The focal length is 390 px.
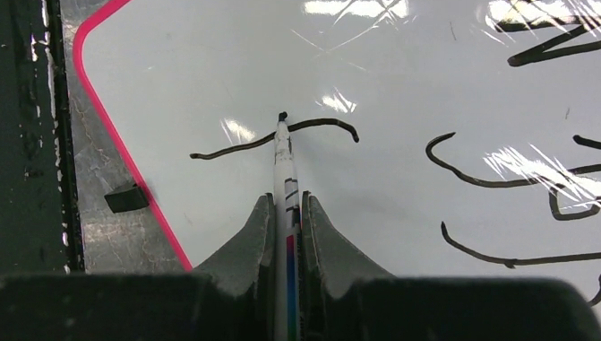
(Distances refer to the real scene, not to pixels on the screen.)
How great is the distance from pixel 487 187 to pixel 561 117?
0.131ft

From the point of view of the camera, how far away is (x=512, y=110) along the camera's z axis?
0.522 feet

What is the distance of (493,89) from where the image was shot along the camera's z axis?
159mm

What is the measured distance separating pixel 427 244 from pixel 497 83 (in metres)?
0.081

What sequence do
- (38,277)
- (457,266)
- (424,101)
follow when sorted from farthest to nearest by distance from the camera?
(457,266)
(424,101)
(38,277)

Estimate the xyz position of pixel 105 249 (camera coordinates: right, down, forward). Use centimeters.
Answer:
(-13.0, 5.3, 25.7)

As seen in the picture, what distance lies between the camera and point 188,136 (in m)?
0.213

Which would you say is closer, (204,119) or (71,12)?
(204,119)

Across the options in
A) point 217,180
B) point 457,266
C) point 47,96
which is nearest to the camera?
point 457,266

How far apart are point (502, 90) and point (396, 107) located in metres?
0.043

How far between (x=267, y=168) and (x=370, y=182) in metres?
0.054

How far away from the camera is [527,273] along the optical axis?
0.592 feet

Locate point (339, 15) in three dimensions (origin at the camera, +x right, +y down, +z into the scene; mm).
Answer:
(17, -67, 167)

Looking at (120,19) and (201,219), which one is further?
(201,219)

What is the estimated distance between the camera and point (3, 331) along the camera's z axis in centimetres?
3.1

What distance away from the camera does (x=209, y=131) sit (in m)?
0.207

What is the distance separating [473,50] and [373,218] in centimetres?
8.9

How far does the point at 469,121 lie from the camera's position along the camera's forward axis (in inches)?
6.52

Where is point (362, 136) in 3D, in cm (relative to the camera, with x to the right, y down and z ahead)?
(2.9, -1.6, 18.2)

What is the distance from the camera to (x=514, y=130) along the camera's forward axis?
0.530ft

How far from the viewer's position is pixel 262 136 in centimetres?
19.8

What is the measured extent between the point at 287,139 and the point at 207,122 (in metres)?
0.052

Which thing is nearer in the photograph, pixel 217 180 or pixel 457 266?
pixel 457 266
